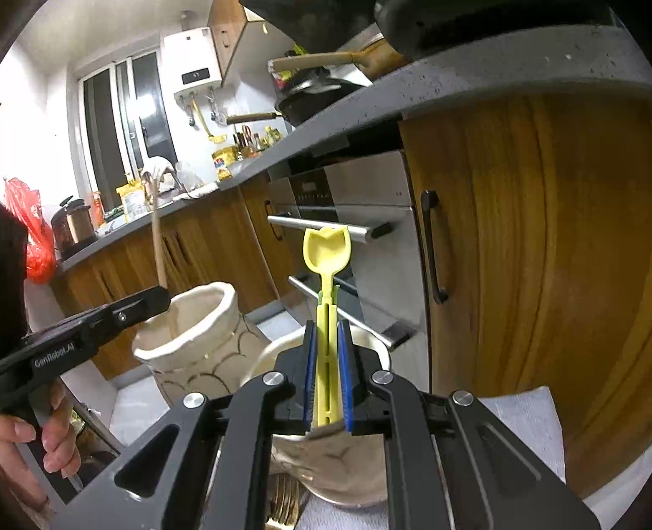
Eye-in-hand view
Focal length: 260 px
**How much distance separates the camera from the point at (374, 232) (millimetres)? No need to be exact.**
approximately 355 mm

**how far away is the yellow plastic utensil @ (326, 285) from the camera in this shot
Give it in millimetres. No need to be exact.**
approximately 142 mm

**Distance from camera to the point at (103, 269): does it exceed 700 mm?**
yes

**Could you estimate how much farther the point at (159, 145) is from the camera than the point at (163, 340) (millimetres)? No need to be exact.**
approximately 1270 mm

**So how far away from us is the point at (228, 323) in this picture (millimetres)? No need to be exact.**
approximately 135 mm

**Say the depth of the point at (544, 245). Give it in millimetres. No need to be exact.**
approximately 172 mm

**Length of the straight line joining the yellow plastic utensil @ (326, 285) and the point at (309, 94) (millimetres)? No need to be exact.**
approximately 809 mm

